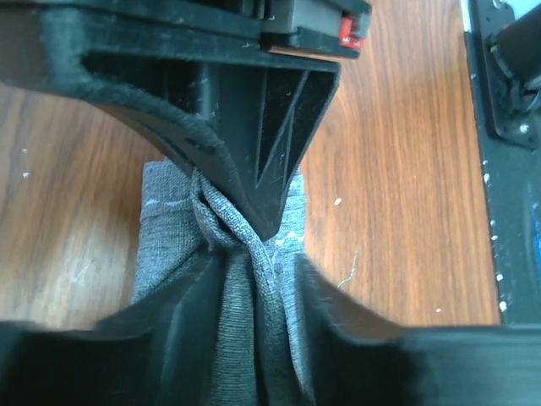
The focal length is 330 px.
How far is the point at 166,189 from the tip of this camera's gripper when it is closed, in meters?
0.054

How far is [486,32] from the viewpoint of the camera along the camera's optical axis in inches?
14.07

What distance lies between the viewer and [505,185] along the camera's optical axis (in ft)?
1.032

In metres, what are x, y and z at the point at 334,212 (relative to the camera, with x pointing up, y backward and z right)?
(-0.005, -0.223, 0.039)

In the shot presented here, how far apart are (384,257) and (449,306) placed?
6.9 cm

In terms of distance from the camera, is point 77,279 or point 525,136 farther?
point 525,136

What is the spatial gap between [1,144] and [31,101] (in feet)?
0.086

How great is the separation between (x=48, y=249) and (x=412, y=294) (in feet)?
0.733

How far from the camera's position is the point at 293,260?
0.171 metres

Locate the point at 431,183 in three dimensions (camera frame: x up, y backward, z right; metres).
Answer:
(0.018, -0.273, 0.129)

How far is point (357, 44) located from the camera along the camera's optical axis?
0.364 ft

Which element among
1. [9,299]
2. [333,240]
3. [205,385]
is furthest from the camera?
[333,240]

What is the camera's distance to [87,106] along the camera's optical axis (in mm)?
172

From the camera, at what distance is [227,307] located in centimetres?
13.8

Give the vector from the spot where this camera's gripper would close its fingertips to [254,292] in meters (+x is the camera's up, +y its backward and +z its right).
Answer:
(-0.013, 0.007, -0.001)

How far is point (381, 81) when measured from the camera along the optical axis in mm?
279

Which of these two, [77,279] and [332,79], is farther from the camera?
[77,279]

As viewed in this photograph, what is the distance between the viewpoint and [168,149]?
108mm

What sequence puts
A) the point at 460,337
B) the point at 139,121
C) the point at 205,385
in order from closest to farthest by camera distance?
1. the point at 460,337
2. the point at 139,121
3. the point at 205,385

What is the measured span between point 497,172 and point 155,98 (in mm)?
346

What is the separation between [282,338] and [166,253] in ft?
0.206

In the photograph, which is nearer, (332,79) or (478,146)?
(332,79)

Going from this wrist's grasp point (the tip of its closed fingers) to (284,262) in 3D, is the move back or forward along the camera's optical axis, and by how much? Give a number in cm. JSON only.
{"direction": "forward", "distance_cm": 2.0}

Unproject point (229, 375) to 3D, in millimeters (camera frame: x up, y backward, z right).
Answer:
(-69, -133, -19)

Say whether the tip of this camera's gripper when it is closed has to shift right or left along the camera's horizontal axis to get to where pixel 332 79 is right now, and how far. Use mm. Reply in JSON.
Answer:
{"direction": "right", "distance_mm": 29}

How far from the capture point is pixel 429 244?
0.834ft

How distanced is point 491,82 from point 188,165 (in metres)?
0.352
